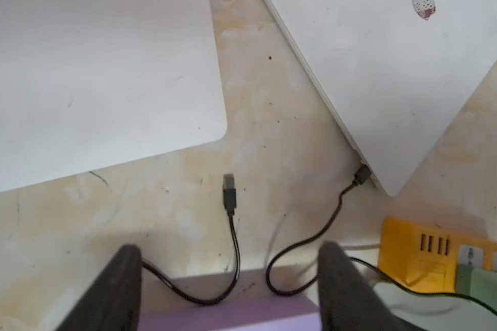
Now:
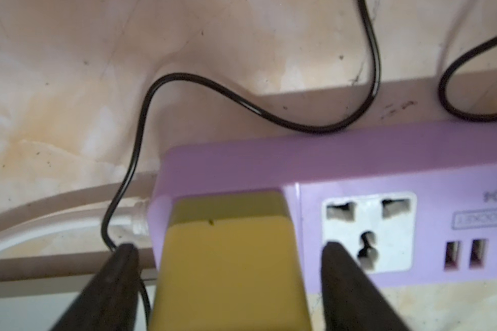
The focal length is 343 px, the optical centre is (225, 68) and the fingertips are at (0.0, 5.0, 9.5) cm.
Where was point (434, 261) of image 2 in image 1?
out of view
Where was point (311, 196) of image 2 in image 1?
out of view
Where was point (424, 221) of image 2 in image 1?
out of view
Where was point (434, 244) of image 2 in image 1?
out of view
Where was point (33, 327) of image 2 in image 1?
out of view
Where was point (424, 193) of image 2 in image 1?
out of view
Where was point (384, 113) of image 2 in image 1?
[240, 291]
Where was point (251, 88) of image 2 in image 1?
[169, 273]
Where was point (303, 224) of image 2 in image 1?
out of view
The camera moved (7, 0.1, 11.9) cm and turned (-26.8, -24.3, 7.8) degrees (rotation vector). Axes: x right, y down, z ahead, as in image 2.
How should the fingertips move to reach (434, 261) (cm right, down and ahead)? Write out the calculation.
Same point in image 1: out of view, so can't triangulate
Estimated depth ≈ 13.0 cm
Right of the camera ≈ 8.0 cm
Down from the camera ≈ 6.9 cm
Offset = (right, down, depth) − fingertips = (8.0, 6.9, 13.0) − (0.0, 5.0, 9.5) = (8.0, 1.9, 3.5) cm
If I closed now, would that point be between the fingertips? no
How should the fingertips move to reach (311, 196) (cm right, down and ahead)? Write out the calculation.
Same point in image 1: out of view, so can't triangulate
Estimated depth ≈ 12.2 cm
Right of the camera ≈ 3.1 cm
Down from the camera ≈ 4.3 cm
Offset = (right, down, depth) − fingertips = (3.1, 4.3, 12.2) − (0.0, 5.0, 9.5) = (3.1, -0.7, 2.7) cm
If I closed now, would that point be between the fingertips? no
